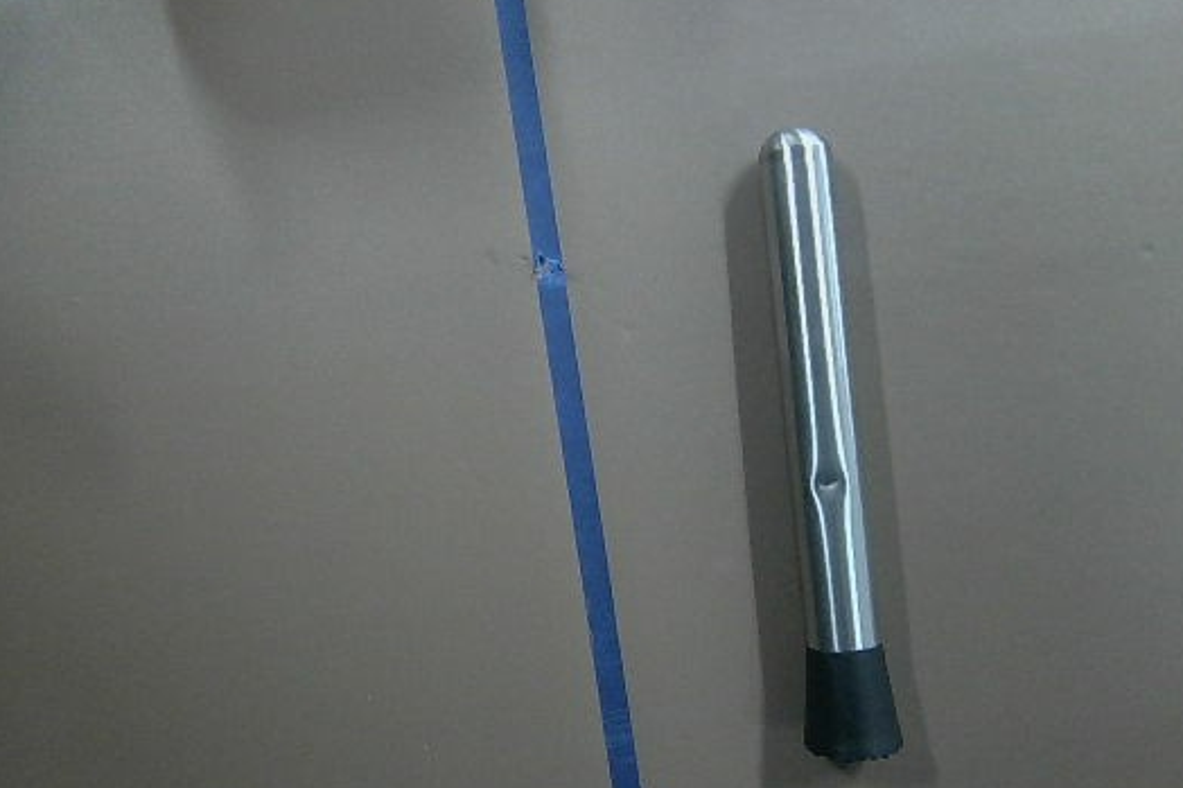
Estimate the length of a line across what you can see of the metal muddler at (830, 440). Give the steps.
True size ≈ 20.6 cm
Edge pixels: (807, 132), (854, 762)
Size in the image = √((854 - 807)² + (762 - 132)²) = 632 px
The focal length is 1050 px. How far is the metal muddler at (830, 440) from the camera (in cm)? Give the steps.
Depth = focal length × true size / size in the image = 1050 × 20.6 / 632 = 34.2 cm
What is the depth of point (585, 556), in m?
0.36
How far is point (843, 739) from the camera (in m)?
0.34
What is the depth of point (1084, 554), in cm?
36.6
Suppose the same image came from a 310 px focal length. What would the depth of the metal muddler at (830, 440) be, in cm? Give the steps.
Depth = focal length × true size / size in the image = 310 × 20.6 / 632 = 10.1 cm
